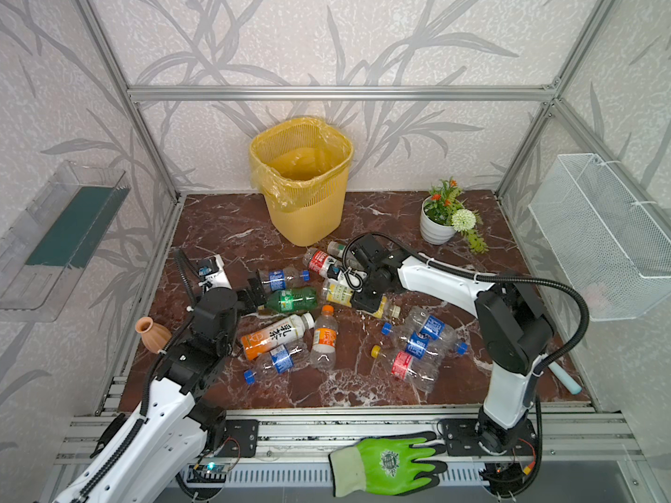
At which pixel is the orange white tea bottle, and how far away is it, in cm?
(254, 343), 83.4 cm
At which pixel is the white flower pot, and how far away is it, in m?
(437, 233), 1.024 m
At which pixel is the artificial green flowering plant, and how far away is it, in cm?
(444, 204), 99.1 cm
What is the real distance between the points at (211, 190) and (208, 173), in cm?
8.0
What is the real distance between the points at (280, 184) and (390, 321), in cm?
46.8
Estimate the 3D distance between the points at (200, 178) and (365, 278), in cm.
74.0
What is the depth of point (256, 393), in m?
0.813
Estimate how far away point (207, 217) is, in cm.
116.3
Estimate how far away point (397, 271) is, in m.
0.661
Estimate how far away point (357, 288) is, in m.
0.819
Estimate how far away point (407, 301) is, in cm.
96.4
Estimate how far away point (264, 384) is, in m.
0.827
